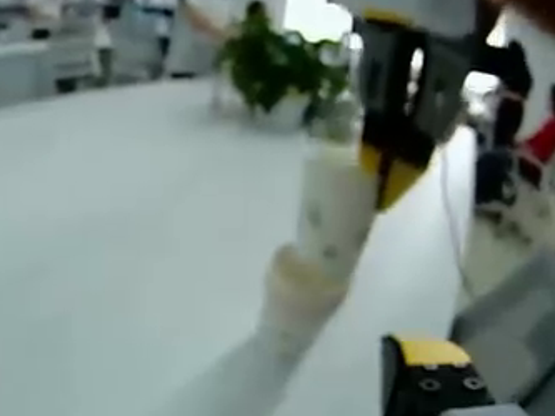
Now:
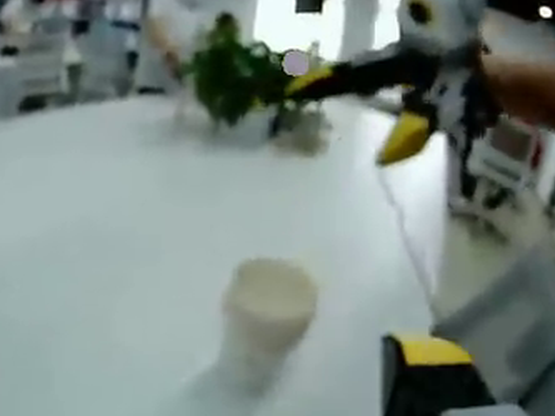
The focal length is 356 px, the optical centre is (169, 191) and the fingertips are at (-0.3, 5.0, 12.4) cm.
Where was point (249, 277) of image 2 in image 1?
[279, 265]
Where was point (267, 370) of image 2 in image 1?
[286, 361]
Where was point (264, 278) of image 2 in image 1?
[293, 267]
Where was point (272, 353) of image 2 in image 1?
[293, 343]
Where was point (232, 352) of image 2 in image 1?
[258, 338]
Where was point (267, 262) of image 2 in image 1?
[298, 249]
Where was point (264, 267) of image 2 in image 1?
[295, 254]
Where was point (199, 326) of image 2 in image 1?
[224, 314]
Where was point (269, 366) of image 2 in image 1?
[288, 358]
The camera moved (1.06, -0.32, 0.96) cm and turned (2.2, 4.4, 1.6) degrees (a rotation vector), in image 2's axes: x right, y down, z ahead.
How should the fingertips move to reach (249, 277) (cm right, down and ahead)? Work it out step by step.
In image 1: (279, 265)
Lens distortion: small
Without the rotation = (279, 265) rotated by (-2.2, -4.4, -1.6) degrees = (253, 275)
Parallax in x = 253 - 249 = 4 px, too small to triangulate
Depth ≈ 28.0 cm
Right of the camera ≈ 6.5 cm
Down from the camera ≈ 7.0 cm
Offset = (right, down, depth) - fingertips = (6.5, 7.0, 28.0) - (-0.3, 5.0, 12.4) = (6.8, 2.0, 15.6) cm
Between the fingers? no
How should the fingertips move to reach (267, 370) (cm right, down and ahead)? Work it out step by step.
In image 1: (286, 361)
Lens distortion: too large to triangulate
Depth ≈ 27.0 cm
Right of the camera ≈ 8.4 cm
Down from the camera ≈ 15.4 cm
Offset = (right, down, depth) - fingertips = (8.4, 15.4, 27.0) - (-0.3, 5.0, 12.4) = (8.7, 10.4, 14.6) cm
Between the fingers? no
